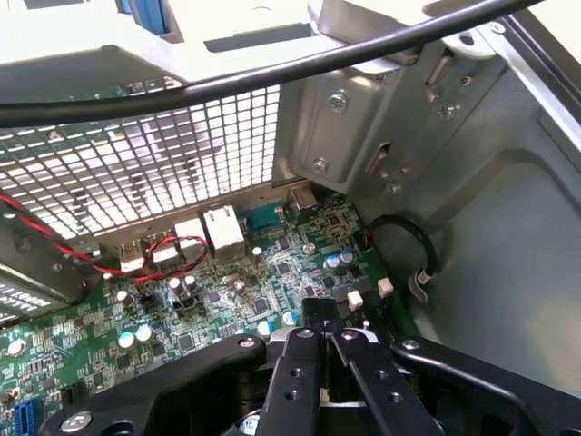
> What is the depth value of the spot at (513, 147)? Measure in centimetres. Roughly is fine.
12 centimetres
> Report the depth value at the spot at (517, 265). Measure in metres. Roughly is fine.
0.14 metres
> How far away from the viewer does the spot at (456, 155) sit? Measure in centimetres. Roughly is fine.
14 centimetres
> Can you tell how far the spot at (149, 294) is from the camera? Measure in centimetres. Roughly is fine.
19 centimetres
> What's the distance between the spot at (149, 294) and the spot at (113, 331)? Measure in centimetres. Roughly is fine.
3 centimetres
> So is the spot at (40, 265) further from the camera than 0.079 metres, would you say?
yes
